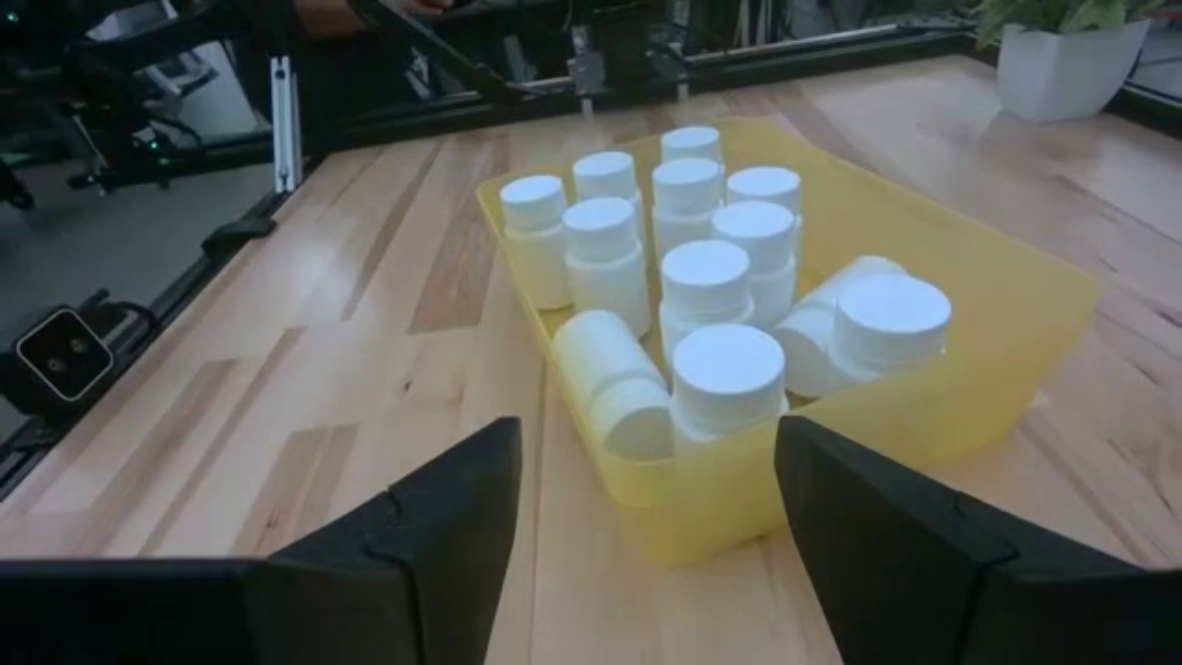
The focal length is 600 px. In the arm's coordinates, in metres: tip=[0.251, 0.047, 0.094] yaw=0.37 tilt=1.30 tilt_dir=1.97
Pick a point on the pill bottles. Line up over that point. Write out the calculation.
Pill bottles: at (708, 294)
Spot straight below the gripper: below the picture
Error right in the picture ≈ 0.029 m
Error up in the picture ≈ 0.128 m
Picture right, in the arm's axes = (cos(yaw), sin(yaw)) = (cos(0.37), sin(0.37)) = (0.932, 0.362)
Picture up, in the arm's axes = (-sin(yaw), cos(yaw)) = (-0.362, 0.932)
Move = error right × picture right + error up × picture up = 0.029 × (0.932, 0.362) + 0.128 × (-0.362, 0.932) = (-0.019, 0.130) m
New position = tip + move = (0.251, 0.047) + (-0.019, 0.130) = (0.232, 0.177) m
Length of the move = √((-0.019)² + 0.130²) = 0.131 m
Lined up already (within 0.02 m)? 0.131 ≥ 0.02, so no
